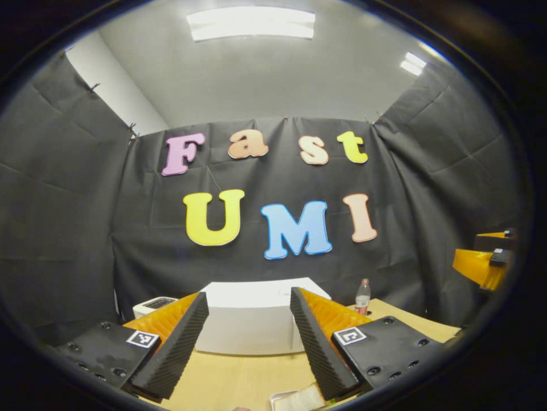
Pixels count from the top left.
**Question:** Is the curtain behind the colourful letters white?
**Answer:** No, it is black.

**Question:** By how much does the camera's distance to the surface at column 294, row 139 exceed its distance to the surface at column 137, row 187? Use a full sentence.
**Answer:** In this image, the surface at column 294, row 139 is behind the surface at column 137, row 187 by roughly 25.9 cm.

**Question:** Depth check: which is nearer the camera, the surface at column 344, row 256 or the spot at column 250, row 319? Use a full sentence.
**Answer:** Looking at the surface at column 344, row 256 and the spot at column 250, row 319, the camera sits closer to the spot at column 250, row 319.

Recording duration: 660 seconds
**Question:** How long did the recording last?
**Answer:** The recording lasted 660 seconds.

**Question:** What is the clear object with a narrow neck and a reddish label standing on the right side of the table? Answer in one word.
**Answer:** Bottle

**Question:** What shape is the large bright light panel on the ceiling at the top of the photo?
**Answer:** The light panel is roughly rectangular.

